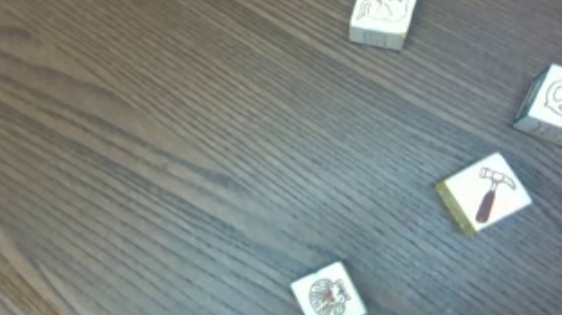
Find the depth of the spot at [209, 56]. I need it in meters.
0.373 m.

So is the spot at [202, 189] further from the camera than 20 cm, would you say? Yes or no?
Yes.

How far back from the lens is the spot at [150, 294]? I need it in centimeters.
35.0 cm.

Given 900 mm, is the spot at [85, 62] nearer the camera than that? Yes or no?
Yes.

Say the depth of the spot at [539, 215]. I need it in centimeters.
34.0 cm.

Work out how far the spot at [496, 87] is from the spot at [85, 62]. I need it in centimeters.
25.0 cm.

